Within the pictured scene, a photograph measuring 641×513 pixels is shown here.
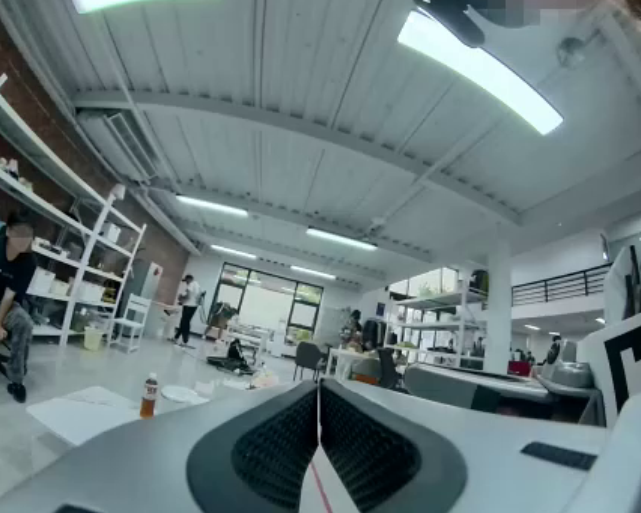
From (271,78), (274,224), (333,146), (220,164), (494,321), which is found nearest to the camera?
(271,78)

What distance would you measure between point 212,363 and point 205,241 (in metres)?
2.932

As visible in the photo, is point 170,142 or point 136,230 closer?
point 170,142

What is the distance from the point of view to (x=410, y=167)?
2.158 meters

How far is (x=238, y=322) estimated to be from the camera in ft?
14.572

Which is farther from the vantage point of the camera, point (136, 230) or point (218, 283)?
point (218, 283)

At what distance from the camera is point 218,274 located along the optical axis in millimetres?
5179

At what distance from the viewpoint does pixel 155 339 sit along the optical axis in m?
4.104

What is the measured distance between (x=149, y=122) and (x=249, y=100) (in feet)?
4.874

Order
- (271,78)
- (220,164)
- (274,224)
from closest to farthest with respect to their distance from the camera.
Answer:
(271,78), (220,164), (274,224)

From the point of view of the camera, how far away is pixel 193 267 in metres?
5.146

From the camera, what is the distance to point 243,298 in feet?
16.063

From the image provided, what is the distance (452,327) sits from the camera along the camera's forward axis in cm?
286.4

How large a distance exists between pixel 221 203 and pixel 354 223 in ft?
7.242

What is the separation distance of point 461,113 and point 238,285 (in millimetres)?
4939

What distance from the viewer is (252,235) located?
17.068 feet

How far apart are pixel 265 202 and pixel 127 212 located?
266.1 centimetres

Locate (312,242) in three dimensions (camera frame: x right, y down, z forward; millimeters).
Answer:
(-183, -301, 5015)

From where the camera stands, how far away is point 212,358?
3.626m

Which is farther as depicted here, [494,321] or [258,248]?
[258,248]

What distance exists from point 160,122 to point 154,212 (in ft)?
8.000

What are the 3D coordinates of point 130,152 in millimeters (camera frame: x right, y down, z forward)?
(-2534, -1413, 2376)

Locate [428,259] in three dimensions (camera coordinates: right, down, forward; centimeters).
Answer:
(210.3, 5.0, 420.1)
